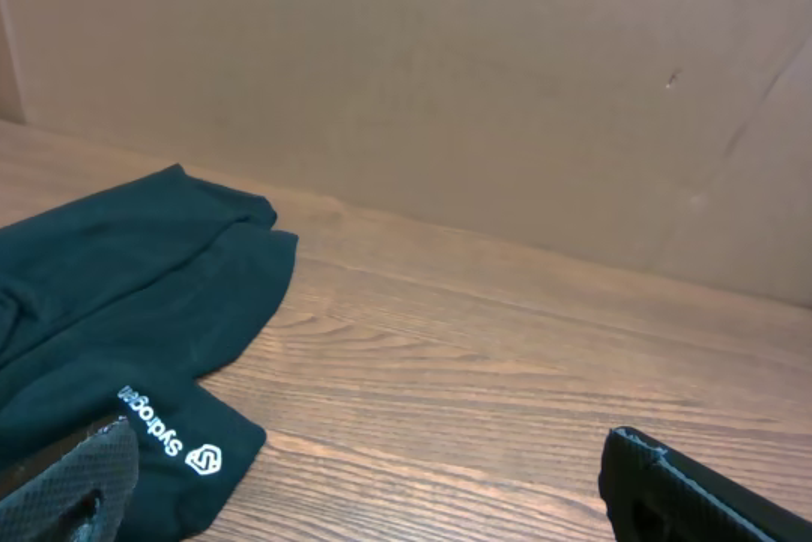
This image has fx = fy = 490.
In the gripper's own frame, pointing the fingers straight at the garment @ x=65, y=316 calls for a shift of 201 millimetres to the left and 93 millimetres down.
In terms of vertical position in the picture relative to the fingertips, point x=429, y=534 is further down.
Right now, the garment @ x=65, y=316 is 298 millimetres from the gripper tips.
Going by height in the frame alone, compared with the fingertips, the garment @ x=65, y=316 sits higher.
